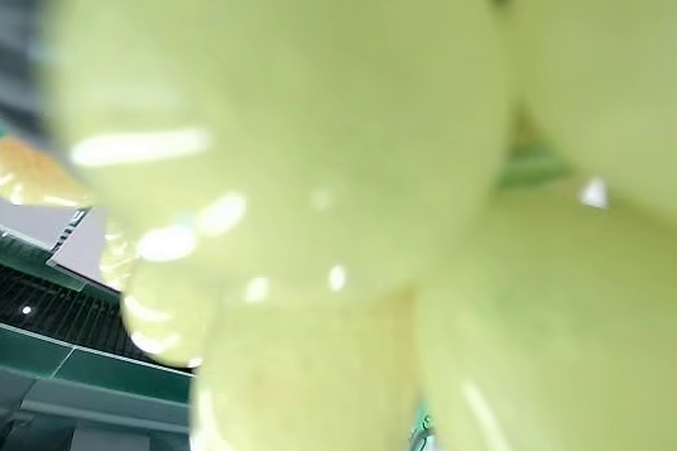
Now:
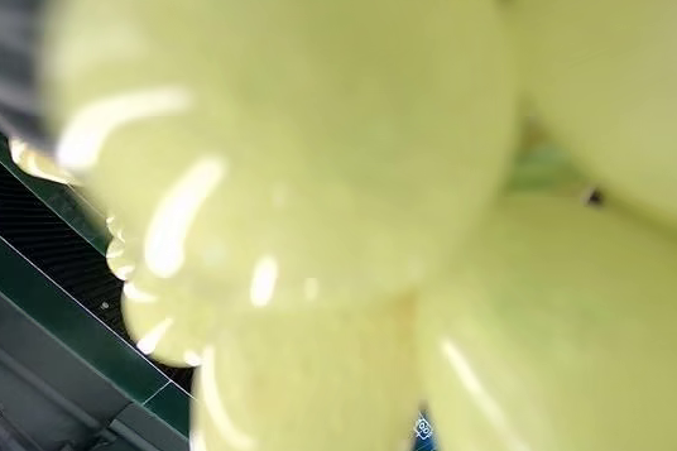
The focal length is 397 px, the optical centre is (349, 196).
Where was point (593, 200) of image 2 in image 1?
moved
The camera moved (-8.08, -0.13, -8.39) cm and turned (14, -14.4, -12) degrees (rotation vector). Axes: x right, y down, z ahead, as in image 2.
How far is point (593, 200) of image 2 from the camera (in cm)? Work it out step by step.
Match in image 1: it moved, so can't triangulate
Depth ~ 5.1 cm
